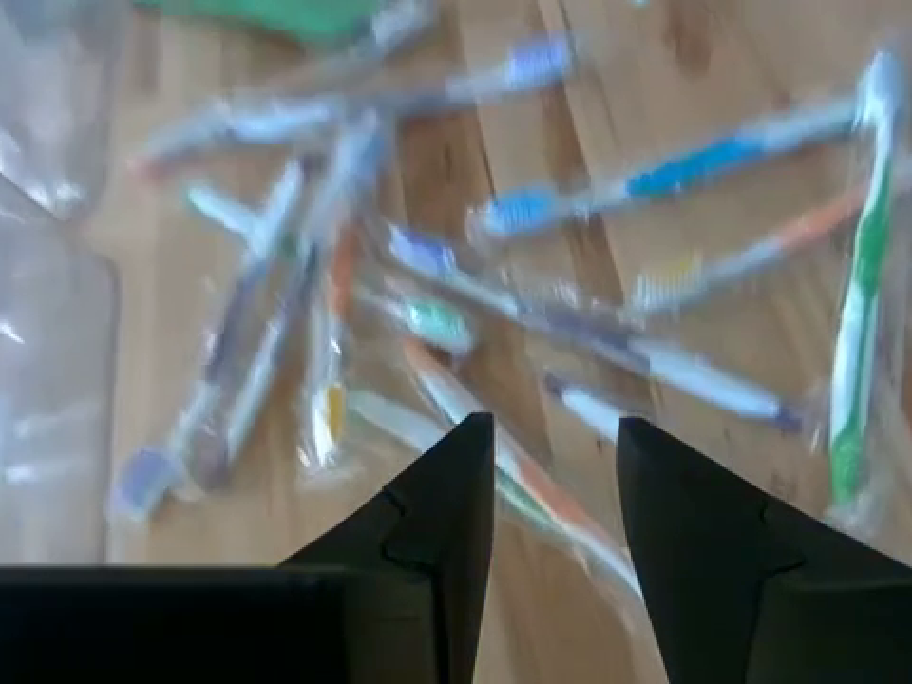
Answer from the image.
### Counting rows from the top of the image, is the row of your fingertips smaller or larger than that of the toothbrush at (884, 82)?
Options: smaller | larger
larger

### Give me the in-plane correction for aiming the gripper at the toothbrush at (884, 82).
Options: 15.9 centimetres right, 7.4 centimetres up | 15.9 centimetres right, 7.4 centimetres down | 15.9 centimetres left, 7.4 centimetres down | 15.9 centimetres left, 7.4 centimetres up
15.9 centimetres right, 7.4 centimetres up

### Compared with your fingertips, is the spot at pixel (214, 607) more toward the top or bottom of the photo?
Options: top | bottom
bottom

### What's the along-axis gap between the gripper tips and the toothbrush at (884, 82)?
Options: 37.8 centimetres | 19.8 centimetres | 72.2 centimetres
19.8 centimetres

